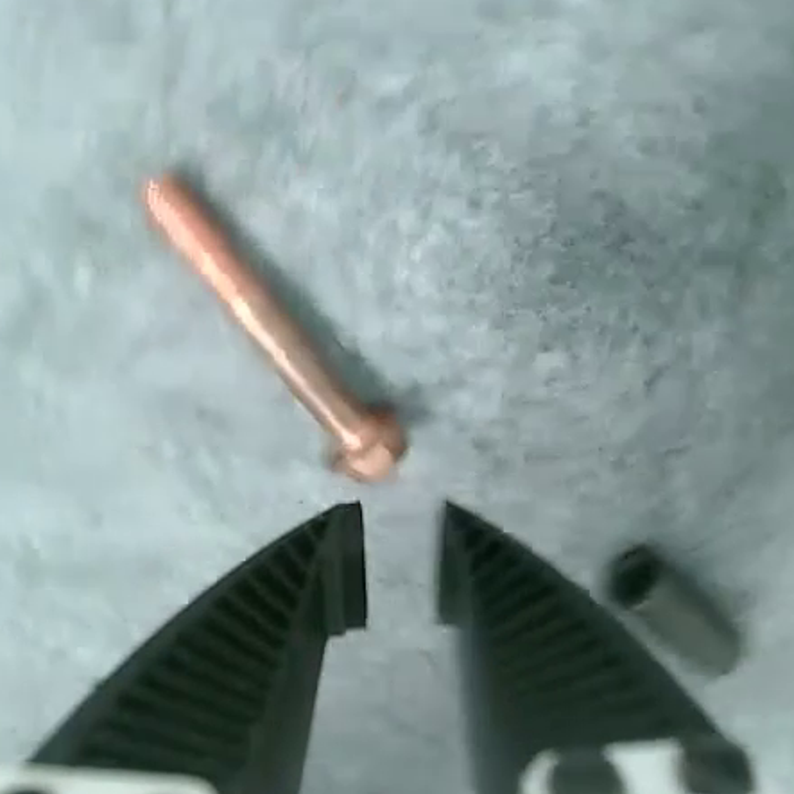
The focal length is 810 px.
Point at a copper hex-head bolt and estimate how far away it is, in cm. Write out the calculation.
Pixel: (368, 434)
Edges: (146, 205), (391, 471)
Size in pixels = √((391 - 146)² + (471 - 205)²) = 362 px
Physical size ≈ 7.5 cm
Depth = focal length · physical size / size in pixels = 810 · 7.5 / 362 = 16.8 cm
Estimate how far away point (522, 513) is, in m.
0.195
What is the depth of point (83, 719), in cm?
8.5
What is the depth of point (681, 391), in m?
0.182
